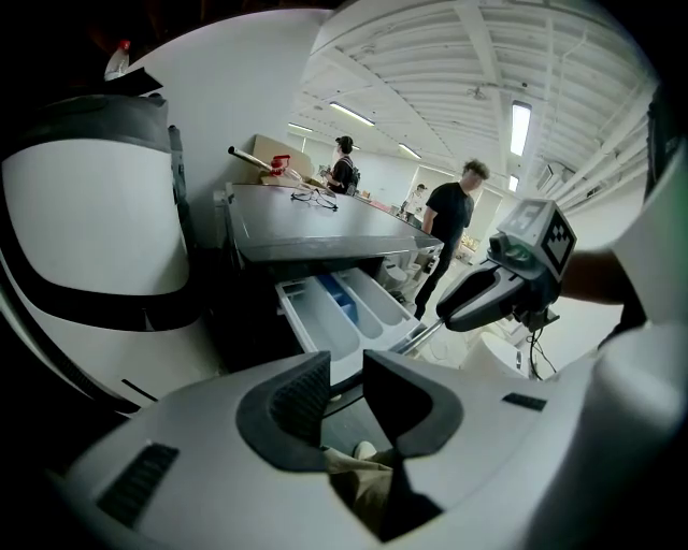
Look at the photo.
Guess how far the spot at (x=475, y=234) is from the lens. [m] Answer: approx. 4.591 m
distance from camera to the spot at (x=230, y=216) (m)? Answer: approx. 0.233 m
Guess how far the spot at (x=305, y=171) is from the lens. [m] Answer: approx. 1.356 m
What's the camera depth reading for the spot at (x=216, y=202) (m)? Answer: approx. 0.779 m
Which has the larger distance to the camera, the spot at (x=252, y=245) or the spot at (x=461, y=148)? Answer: the spot at (x=461, y=148)
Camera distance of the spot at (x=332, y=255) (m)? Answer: approx. 0.215 m
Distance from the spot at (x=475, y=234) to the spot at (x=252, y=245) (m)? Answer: approx. 6.508 m
